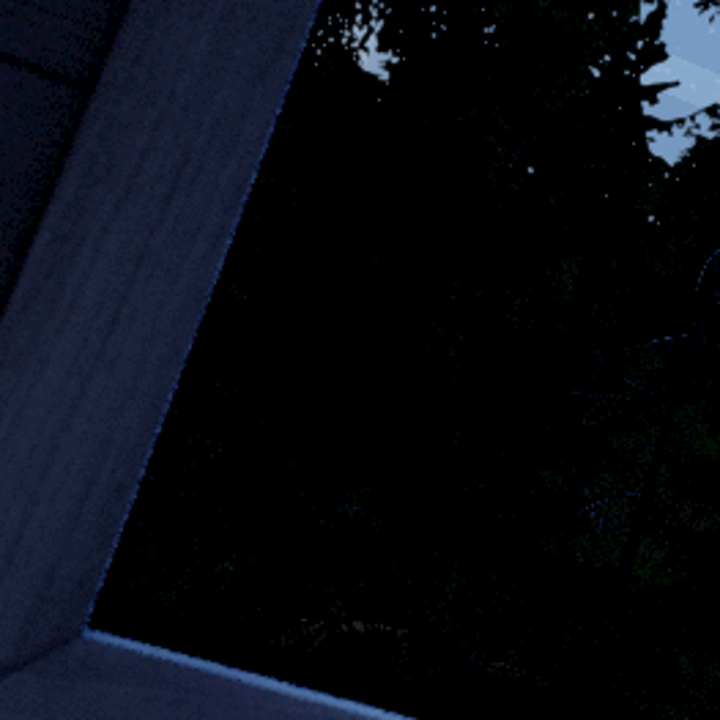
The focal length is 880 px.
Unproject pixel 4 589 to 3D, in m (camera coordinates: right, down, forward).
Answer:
(-0.18, 0.12, 0.50)

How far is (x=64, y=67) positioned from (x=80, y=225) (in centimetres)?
10

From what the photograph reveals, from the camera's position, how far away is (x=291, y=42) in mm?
497

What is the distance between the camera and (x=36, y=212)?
1.67 ft

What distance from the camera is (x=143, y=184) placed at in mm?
494

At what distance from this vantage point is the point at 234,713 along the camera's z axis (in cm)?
51

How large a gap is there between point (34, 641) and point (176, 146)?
0.90ft

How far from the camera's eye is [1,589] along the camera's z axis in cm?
50

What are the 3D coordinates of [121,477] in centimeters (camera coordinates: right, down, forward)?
(-12, 6, 50)

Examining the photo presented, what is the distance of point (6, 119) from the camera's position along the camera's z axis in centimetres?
51

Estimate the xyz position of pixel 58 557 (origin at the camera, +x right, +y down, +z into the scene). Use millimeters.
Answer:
(-155, 100, 497)

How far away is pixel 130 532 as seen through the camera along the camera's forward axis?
16.9 feet

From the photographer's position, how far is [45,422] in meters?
0.49

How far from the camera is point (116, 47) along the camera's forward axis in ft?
1.61
